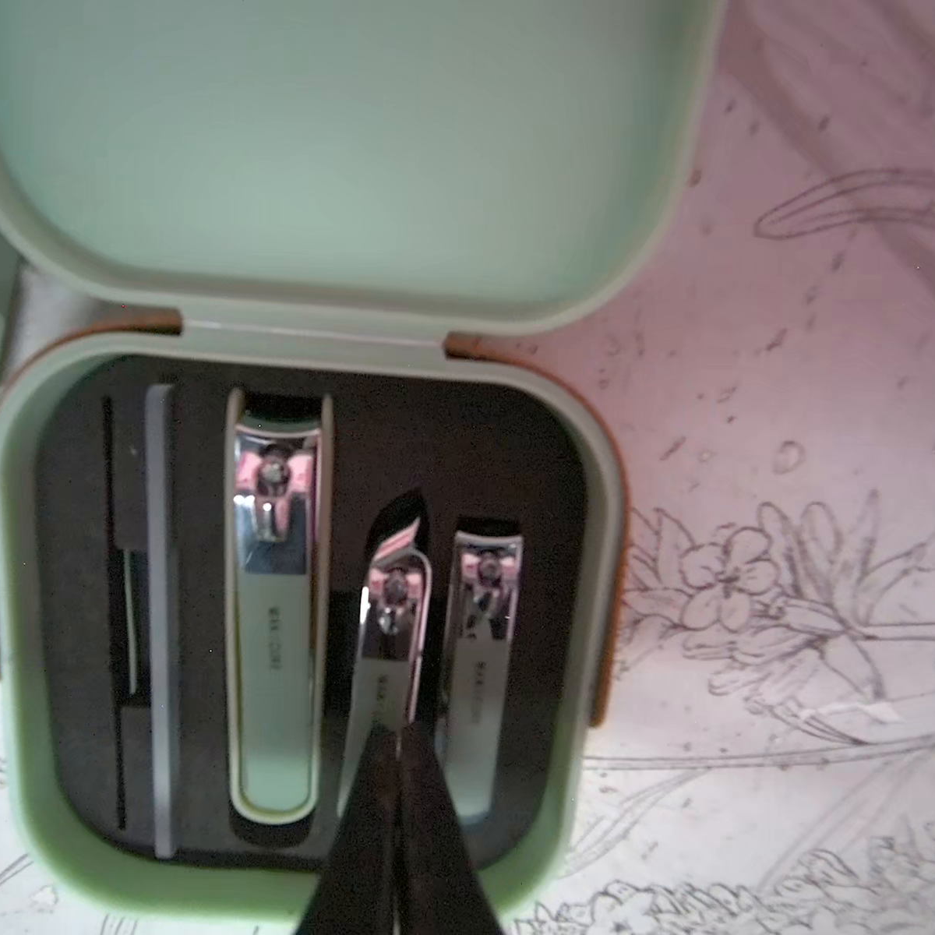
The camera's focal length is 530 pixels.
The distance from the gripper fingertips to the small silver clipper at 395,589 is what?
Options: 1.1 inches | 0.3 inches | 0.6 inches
1.1 inches

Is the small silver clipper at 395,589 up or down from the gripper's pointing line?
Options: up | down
up

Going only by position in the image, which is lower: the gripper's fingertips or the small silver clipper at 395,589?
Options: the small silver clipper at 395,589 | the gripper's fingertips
the gripper's fingertips

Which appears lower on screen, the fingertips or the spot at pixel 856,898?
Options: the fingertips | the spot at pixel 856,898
the spot at pixel 856,898

